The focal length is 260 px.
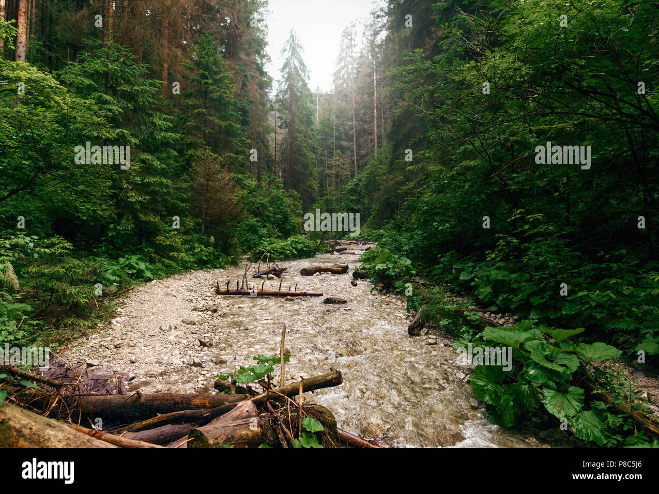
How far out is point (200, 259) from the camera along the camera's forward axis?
40.5ft

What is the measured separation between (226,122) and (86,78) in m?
8.12

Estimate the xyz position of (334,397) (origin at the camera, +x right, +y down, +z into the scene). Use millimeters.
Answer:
(78, 2115, 3710)

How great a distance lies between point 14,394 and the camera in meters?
2.26

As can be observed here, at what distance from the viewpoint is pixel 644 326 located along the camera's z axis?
3.27 metres

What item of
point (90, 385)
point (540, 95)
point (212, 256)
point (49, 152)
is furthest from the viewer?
point (212, 256)

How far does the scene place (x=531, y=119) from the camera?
4865mm

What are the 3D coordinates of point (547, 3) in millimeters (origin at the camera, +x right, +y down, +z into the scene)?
(3073, -3427, 3679)

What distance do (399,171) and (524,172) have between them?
14.4 m

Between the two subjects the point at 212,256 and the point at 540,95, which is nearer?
the point at 540,95

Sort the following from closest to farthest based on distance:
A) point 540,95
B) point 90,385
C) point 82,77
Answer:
point 90,385
point 540,95
point 82,77

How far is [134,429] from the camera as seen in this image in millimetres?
2325

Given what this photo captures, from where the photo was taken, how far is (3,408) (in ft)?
5.38

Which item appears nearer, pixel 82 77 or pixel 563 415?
pixel 563 415

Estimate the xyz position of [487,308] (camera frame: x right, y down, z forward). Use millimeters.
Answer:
(3543, 1383, 5858)

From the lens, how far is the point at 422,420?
129 inches

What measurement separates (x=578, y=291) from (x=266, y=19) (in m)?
31.9

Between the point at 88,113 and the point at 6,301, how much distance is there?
4.68 meters

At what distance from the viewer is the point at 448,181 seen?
30.4ft

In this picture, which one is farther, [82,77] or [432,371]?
[82,77]

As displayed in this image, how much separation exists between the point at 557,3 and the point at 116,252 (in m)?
11.7

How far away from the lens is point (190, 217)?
12.5 metres

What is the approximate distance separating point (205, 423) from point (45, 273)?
16.7 feet
